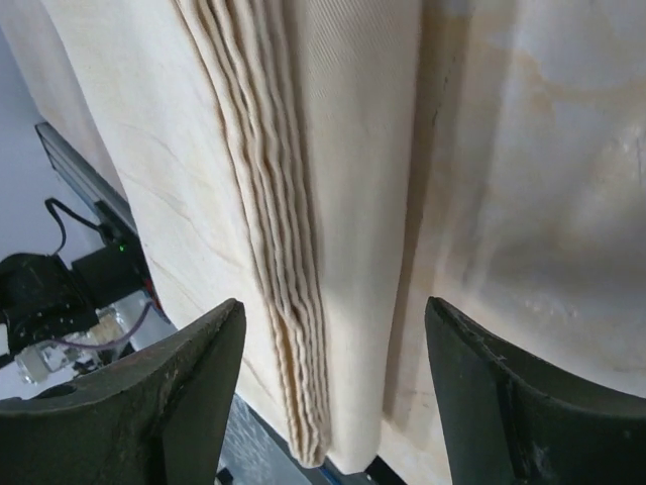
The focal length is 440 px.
pixel (x=85, y=112) depth: 431 mm
pixel (x=495, y=38) → pixel (x=629, y=288) length: 73 mm
pixel (x=418, y=306) depth estimate: 179 mm
pixel (x=462, y=166) vs pixel (x=495, y=38) closest: pixel (x=495, y=38)
camera range to pixel (x=629, y=288): 108 mm
depth reading for pixel (x=377, y=317): 176 mm
